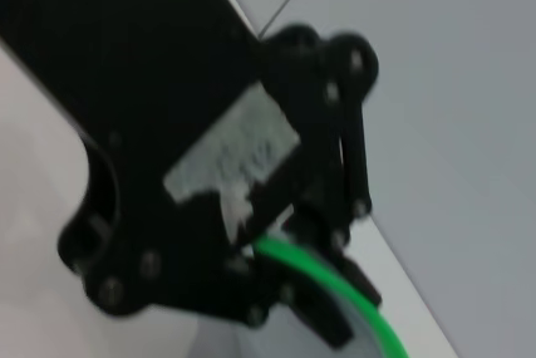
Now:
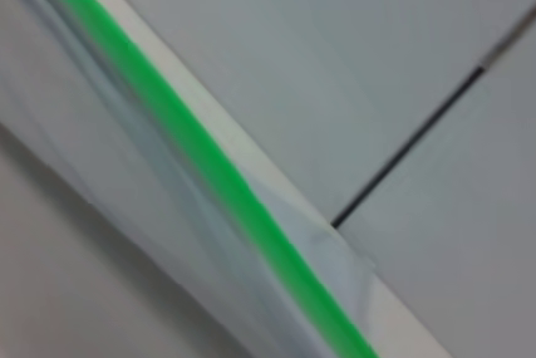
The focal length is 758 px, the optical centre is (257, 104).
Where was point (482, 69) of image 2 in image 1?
out of view
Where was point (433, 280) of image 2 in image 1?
out of view
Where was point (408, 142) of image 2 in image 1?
out of view
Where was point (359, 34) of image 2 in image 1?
out of view
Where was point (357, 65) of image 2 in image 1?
out of view
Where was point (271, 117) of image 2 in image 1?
out of view
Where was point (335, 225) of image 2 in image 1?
out of view
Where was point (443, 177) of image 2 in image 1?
out of view
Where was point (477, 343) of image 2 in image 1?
out of view
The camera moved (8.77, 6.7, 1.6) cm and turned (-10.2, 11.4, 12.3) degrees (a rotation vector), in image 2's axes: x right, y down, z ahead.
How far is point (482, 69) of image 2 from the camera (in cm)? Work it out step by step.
Same point in image 1: out of view, so can't triangulate
Estimated depth ≈ 33.9 cm
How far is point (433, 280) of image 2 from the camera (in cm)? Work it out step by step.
Same point in image 1: out of view, so can't triangulate
Estimated depth ≈ 39.7 cm
